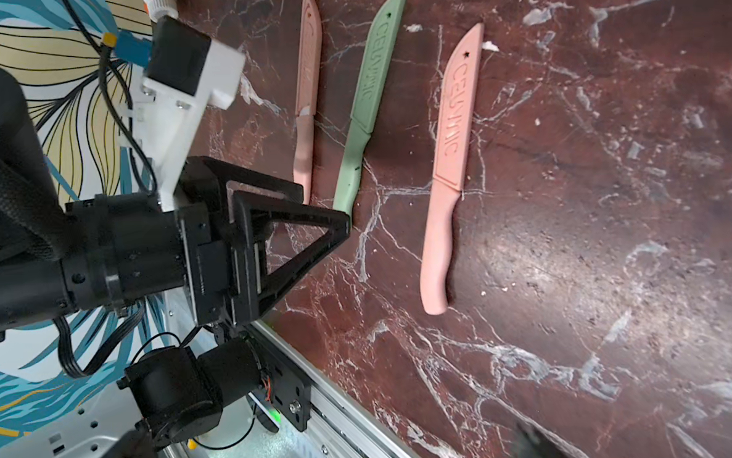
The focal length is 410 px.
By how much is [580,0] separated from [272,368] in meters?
0.43

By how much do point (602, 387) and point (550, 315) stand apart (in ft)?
0.14

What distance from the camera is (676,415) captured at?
0.22 metres

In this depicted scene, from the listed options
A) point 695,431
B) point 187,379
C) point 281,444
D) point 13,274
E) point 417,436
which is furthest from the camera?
point 281,444

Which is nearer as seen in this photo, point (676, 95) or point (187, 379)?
point (676, 95)

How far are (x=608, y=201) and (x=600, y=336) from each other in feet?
0.22

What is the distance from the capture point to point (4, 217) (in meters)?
0.15

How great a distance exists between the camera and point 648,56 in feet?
0.61

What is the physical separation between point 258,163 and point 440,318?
228 millimetres

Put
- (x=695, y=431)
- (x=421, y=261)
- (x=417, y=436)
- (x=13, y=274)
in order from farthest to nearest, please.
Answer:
1. (x=417, y=436)
2. (x=421, y=261)
3. (x=695, y=431)
4. (x=13, y=274)

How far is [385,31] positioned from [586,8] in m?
0.12

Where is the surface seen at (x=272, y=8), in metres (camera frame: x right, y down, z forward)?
(-0.080, -0.175, 0.340)

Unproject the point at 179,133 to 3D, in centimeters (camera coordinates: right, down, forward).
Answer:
(-9.7, -4.6, 20.6)

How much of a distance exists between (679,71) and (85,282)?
28.4 cm

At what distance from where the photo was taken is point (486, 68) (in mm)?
233

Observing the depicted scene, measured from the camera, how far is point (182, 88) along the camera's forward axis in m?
0.20

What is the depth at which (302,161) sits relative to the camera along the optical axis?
350 mm

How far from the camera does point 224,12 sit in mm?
388

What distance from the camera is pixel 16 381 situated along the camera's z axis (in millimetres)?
586

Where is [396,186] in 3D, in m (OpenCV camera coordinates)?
(0.020, -0.029, 0.298)

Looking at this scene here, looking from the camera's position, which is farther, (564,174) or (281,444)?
(281,444)

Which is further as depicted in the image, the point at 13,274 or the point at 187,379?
the point at 187,379

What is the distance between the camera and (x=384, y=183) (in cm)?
30.5
